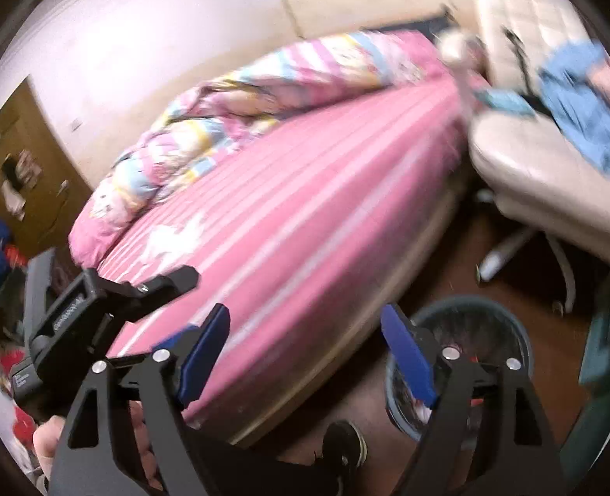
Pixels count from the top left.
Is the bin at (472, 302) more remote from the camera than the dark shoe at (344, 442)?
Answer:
no
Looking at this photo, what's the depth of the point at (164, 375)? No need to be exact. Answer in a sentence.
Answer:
The distance from the camera to the point at (164, 375) comes out to 64 mm.
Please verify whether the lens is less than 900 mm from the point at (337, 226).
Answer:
yes
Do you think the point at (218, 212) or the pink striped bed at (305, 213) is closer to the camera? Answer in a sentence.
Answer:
Comparing the point at (218, 212) and the pink striped bed at (305, 213), the smaller distance from the camera belongs to the pink striped bed at (305, 213).
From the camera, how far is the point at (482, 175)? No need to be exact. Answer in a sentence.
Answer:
From where the picture was taken, the point at (482, 175) is about 377 mm away.
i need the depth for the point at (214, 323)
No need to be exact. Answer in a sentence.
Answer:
The point at (214, 323) sits 93 mm from the camera.
